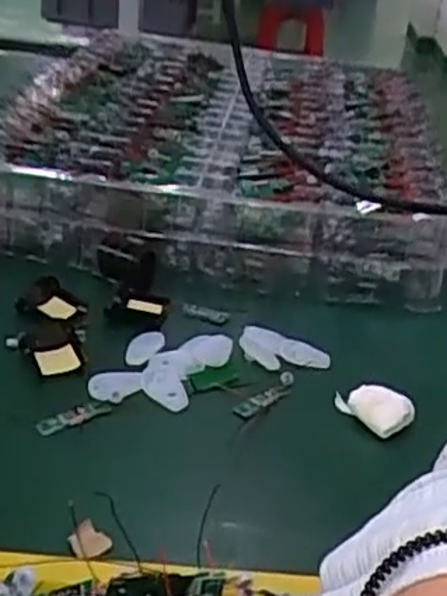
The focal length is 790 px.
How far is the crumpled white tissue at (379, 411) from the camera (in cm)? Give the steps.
Edges: (336, 391), (397, 433)
True size ≈ 4.5 cm
Size in pixels = √((397 − 336)² + (433 − 391)²) = 74 px
Distance from the camera = focal length × true size ÷ size in pixels = 790 × 4.5 ÷ 74 = 48.0 cm
